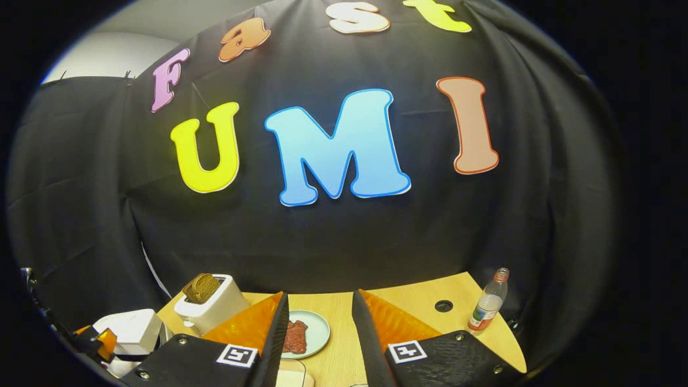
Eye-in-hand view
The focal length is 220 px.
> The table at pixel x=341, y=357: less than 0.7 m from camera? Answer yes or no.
yes
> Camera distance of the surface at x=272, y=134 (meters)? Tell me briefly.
The surface at x=272, y=134 sits 0.514 m from the camera.
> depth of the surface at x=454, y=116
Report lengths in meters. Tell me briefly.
The surface at x=454, y=116 has a depth from the camera of 0.451 m.
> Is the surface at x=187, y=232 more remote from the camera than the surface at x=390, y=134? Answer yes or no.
yes
